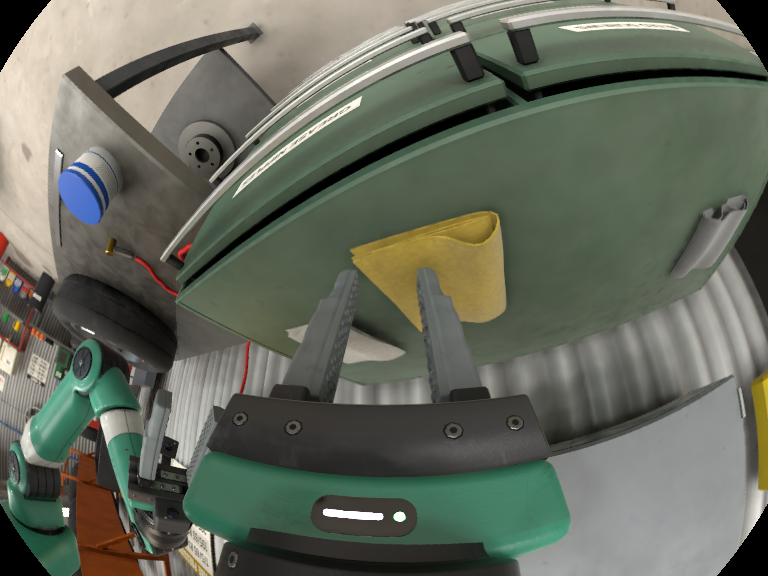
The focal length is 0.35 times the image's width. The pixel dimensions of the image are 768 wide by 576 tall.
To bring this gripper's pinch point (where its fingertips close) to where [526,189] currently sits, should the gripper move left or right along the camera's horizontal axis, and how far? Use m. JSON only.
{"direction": "right", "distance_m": 0.079}

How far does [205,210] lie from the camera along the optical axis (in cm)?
16.8

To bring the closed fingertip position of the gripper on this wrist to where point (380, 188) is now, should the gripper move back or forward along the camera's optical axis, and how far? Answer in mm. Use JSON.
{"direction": "back", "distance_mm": 35}

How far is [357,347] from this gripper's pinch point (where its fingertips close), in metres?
0.117

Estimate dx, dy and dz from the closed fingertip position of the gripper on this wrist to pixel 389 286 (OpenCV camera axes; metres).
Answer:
(0.002, 0.004, 0.034)

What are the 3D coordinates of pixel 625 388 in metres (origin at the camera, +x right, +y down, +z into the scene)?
(0.395, 0.164, 0.284)

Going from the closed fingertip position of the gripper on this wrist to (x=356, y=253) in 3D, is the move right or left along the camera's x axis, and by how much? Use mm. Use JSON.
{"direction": "left", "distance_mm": 21}

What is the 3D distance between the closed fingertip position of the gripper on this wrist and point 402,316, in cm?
9.4

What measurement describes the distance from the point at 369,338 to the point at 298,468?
0.219 meters

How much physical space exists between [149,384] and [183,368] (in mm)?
321

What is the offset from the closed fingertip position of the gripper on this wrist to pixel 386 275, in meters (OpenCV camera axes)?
(-0.001, -0.004, 0.023)

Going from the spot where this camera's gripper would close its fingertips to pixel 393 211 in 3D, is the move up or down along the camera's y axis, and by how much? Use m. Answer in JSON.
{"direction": "up", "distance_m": 0.039}

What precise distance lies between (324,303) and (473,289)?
0.114 m

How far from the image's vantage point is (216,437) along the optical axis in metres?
0.049

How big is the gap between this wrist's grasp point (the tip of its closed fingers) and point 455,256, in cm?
4.6

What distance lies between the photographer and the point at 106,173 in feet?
0.673

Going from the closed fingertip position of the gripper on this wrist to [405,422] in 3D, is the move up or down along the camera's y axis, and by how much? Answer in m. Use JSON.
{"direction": "down", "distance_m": 0.036}

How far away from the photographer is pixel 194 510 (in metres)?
0.030

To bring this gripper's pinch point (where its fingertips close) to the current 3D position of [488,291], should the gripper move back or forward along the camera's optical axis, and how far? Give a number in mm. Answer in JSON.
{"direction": "forward", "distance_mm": 20}

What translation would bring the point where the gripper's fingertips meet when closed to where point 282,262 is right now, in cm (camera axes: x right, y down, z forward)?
(-7.7, -1.4, 1.6)
